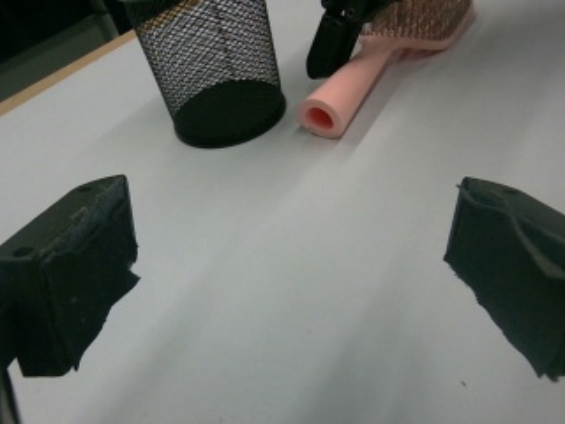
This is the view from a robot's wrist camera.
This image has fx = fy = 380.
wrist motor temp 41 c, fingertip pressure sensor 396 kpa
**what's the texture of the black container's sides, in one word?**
mesh

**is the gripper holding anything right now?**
no, the gripper is open with nothing between its fingers.

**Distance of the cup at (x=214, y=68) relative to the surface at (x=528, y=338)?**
approx. 8.4 in

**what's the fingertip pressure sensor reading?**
396 kpa

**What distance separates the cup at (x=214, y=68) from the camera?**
approx. 9.2 in

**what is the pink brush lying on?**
the pink brush is lying on a white table.

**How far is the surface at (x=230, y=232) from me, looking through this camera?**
approx. 7.8 in

